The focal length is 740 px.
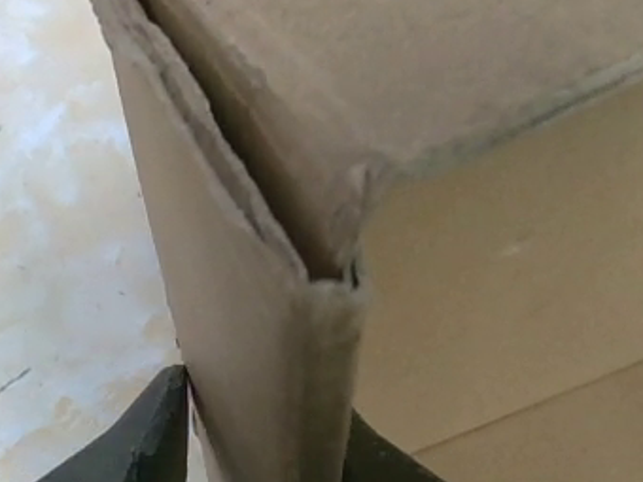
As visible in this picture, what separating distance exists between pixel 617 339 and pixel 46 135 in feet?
0.649

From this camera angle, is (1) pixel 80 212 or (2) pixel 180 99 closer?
(2) pixel 180 99

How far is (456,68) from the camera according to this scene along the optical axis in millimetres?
73

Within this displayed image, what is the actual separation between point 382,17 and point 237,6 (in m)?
0.016

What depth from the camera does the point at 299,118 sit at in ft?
0.226

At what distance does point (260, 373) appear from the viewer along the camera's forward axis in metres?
0.086

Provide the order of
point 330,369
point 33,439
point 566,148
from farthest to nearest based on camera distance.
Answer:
point 33,439 > point 566,148 > point 330,369

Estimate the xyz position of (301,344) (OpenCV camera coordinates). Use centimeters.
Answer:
(-0.2, 1.0, 7.0)

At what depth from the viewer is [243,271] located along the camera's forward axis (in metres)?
0.079

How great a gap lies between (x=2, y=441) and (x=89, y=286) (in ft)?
0.180

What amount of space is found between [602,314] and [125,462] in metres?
0.172

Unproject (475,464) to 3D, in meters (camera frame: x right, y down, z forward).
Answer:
(0.047, 0.068, 0.227)

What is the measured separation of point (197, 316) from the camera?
11.8 cm

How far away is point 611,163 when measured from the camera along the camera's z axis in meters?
0.191

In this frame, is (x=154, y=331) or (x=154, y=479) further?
(x=154, y=331)

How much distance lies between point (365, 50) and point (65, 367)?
17.8cm

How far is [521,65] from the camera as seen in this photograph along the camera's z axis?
0.240ft

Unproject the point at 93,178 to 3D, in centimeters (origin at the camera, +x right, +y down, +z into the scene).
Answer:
(-7.7, -2.1, 24.6)

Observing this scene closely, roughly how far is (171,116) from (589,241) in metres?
0.150

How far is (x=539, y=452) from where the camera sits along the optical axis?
0.231m

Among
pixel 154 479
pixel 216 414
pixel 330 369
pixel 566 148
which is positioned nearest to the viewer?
pixel 330 369

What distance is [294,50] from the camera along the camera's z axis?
0.252ft

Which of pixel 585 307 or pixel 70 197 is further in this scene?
pixel 70 197
